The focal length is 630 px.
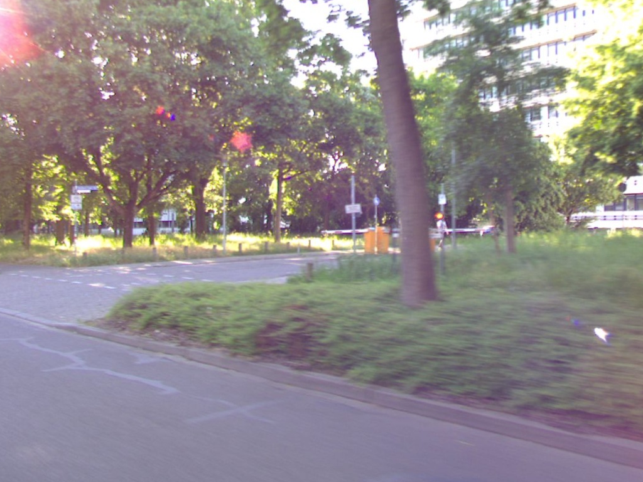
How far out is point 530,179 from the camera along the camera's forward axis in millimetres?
15139

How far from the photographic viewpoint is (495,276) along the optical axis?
12730 millimetres

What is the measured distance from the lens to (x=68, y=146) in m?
23.8

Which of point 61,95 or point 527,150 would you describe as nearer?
point 527,150

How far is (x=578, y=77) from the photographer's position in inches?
525

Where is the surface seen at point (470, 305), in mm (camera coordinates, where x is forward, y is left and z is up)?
(6241, -1497, -631)

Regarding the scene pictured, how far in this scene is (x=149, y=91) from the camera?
24703mm

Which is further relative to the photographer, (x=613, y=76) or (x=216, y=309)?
(x=613, y=76)

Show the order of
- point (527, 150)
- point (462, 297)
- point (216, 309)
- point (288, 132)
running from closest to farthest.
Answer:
point (462, 297), point (216, 309), point (527, 150), point (288, 132)

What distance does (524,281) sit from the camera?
450 inches

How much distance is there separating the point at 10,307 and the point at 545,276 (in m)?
10.7

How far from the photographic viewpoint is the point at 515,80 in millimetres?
14464

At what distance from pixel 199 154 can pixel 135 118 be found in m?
3.39

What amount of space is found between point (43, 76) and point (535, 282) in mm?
18776

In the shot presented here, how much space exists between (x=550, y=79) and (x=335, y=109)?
16.9 meters

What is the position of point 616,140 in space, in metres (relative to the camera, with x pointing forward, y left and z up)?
(20.69, -10.11, 3.34)

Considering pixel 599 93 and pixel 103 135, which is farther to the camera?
pixel 103 135

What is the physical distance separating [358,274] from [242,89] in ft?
50.2

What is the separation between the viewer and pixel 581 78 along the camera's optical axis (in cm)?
1302

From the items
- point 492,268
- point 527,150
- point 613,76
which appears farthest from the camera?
point 613,76

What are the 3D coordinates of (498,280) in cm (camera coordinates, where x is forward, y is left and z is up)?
(1189, -341, -74)

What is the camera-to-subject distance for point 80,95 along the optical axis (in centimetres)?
2297

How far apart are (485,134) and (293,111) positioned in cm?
1608
